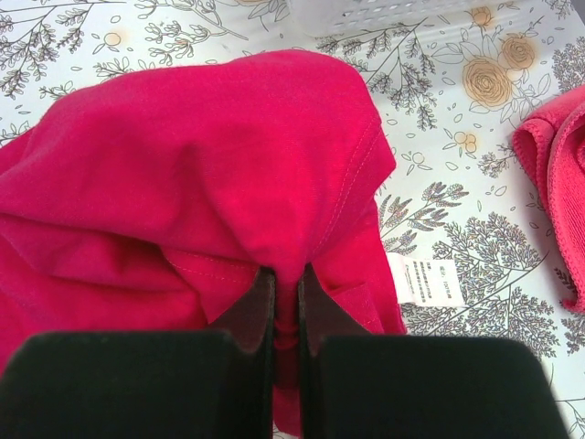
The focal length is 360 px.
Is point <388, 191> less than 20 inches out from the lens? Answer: yes
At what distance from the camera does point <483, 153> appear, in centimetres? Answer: 24.3 centimetres
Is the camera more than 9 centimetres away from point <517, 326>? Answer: yes
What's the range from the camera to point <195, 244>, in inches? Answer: 5.3 inches
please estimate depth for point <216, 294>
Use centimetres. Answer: 14.1 centimetres
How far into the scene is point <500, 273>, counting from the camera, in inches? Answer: 9.0 inches
